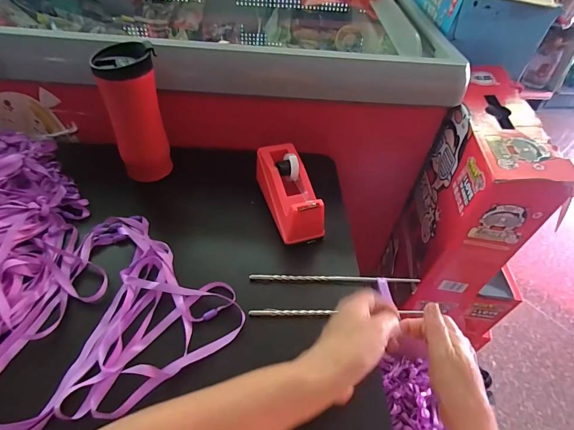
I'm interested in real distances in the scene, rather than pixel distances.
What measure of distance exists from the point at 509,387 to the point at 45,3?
2.06 metres

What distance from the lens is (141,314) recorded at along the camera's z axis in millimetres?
394

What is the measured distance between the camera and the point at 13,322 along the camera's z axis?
371 millimetres

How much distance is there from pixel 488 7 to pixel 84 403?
863 mm

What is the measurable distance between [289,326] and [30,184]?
0.43m

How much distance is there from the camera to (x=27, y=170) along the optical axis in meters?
0.48

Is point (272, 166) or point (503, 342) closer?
point (272, 166)

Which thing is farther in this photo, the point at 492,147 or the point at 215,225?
the point at 215,225

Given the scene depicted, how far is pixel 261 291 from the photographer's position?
1.616 ft

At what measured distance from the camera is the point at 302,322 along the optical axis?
1.338ft

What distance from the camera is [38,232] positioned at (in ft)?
1.48

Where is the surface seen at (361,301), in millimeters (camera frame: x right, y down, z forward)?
(73, 86, 336)

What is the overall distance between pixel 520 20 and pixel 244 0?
7.426 ft

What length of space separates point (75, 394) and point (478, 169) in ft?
1.81

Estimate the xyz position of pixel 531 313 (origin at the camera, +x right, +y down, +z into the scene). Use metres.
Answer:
(0.992, 0.400, 1.378)

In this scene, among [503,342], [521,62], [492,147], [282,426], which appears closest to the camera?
[282,426]

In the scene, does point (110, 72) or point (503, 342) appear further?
point (503, 342)

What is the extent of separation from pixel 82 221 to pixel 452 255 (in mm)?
574

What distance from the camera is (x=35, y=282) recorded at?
0.41 meters

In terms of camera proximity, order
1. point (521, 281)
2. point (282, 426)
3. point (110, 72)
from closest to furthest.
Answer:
point (282, 426) → point (110, 72) → point (521, 281)

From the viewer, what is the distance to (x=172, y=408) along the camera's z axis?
0.858ft

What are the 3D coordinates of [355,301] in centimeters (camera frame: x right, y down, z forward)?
(6.8, 8.5, 33.5)

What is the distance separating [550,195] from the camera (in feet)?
1.45
